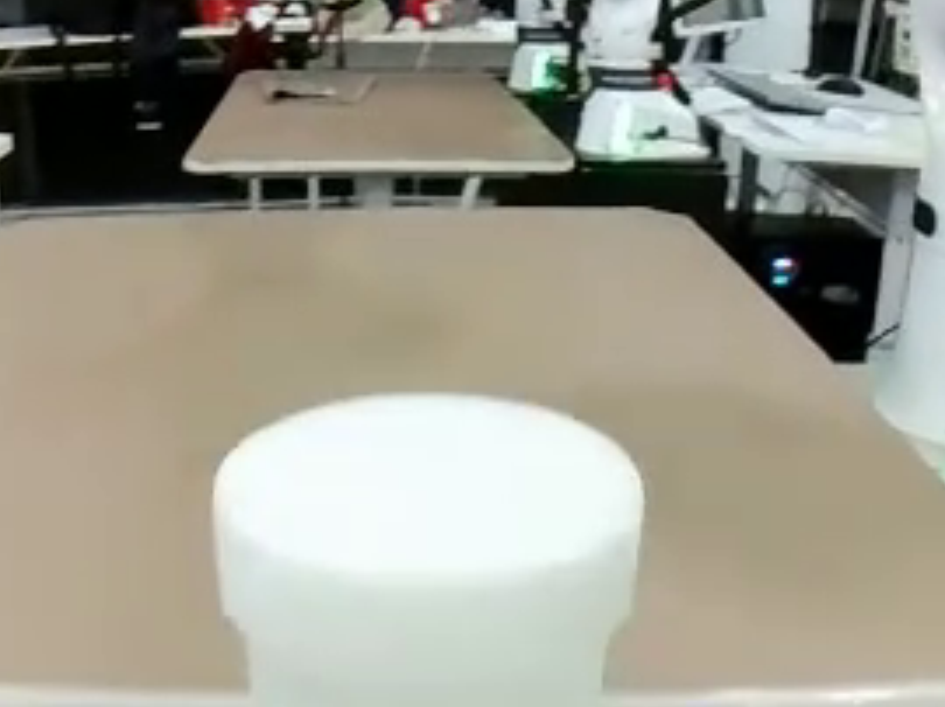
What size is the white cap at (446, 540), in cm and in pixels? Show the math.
True size ≈ 4.5 cm
Endpoints: (218, 540), (638, 540)
Size in pixels = 638 − 218 = 420 px
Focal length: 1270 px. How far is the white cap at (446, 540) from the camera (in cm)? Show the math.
Depth = focal length × true size / size in pixels = 1270 × 4.5 / 420 = 13.6 cm
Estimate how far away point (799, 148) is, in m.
1.89
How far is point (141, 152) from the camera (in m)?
4.53
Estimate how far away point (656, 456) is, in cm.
58.3
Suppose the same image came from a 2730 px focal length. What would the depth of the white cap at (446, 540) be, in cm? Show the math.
Depth = focal length × true size / size in pixels = 2730 × 4.5 / 420 = 29.2 cm
